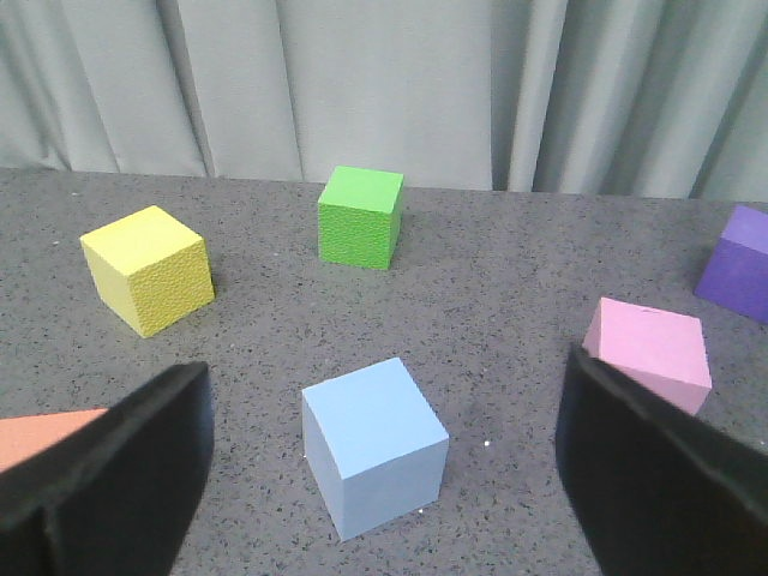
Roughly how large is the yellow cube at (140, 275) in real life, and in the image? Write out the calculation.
Physical size ≈ 8.9 cm
Edges: (98, 293), (204, 248)
Apparent size = √((204 - 98)² + (293 - 248)²) = 115 px
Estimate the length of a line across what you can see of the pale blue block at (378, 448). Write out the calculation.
Physical size ≈ 8.2 cm
Edges: (348, 375), (404, 512)
Apparent size = √((404 - 348)² + (512 - 375)²) = 148 px
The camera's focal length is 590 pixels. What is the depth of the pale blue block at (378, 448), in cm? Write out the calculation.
Depth = focal length · physical size / apparent size = 590 · 8.2 / 148 = 32.7 cm
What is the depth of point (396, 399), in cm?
31.8
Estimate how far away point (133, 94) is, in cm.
54.6
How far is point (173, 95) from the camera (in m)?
0.552
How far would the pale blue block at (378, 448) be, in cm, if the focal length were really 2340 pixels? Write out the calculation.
Depth = focal length · physical size / apparent size = 2340 · 8.2 / 148 = 129.6 cm
